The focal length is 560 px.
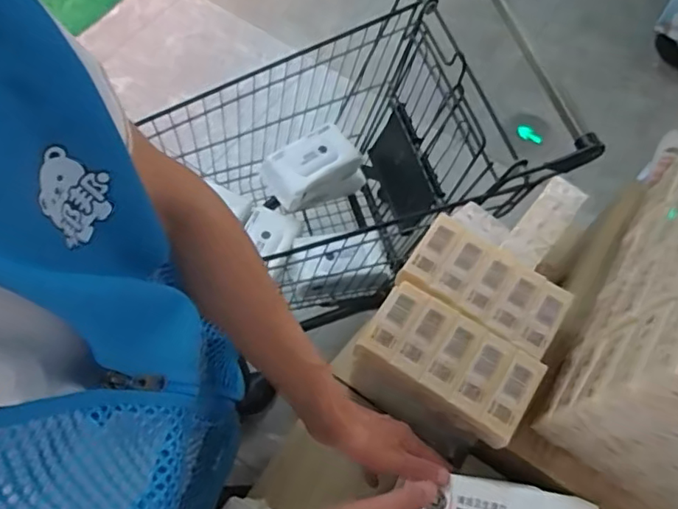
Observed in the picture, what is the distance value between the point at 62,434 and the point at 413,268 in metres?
0.388

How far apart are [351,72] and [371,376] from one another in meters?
0.691

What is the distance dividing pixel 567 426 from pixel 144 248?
41.4cm

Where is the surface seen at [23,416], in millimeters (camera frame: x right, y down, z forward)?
(-144, 74, 259)

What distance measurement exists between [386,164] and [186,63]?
4.239 feet

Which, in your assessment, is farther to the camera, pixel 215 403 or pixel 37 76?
pixel 215 403

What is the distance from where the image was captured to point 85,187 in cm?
33.0

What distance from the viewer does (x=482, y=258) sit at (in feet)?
1.974

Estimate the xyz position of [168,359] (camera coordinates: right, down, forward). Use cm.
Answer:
(-10.5, 6.4, 34.8)

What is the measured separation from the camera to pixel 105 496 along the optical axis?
1.014 ft

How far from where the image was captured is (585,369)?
1.686 feet

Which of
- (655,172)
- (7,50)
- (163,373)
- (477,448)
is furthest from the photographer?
(655,172)

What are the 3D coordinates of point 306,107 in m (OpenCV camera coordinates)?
(-0.067, -0.310, 1.165)

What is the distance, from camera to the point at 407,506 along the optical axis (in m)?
0.487

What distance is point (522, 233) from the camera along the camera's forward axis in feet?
2.353

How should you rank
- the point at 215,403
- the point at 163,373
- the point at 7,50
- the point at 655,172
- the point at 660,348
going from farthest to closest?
the point at 655,172, the point at 215,403, the point at 660,348, the point at 163,373, the point at 7,50

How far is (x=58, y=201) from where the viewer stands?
1.042ft

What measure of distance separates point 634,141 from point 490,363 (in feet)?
5.979

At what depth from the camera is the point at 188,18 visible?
88.37 inches

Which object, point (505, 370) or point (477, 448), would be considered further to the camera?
point (477, 448)

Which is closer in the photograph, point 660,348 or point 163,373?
point 163,373

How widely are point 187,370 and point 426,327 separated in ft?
0.926

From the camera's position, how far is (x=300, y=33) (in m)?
2.154
